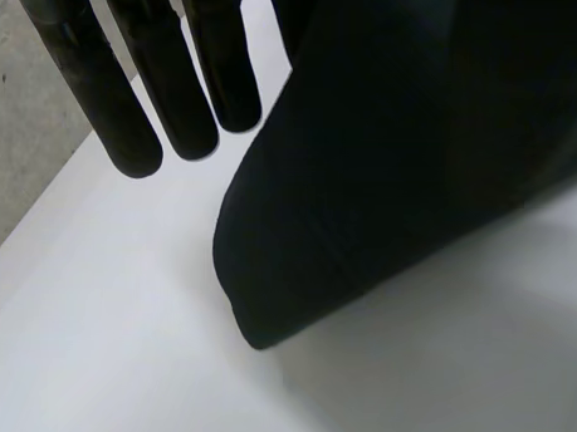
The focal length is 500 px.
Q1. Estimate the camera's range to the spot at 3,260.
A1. Around 47.1 centimetres

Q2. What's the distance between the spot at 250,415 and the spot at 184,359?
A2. Around 4.6 centimetres

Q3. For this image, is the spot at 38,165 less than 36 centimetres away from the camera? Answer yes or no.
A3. No

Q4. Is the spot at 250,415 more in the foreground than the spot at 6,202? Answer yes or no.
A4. Yes

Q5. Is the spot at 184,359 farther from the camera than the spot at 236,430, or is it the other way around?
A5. The spot at 184,359

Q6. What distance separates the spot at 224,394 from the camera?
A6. Around 16.7 centimetres

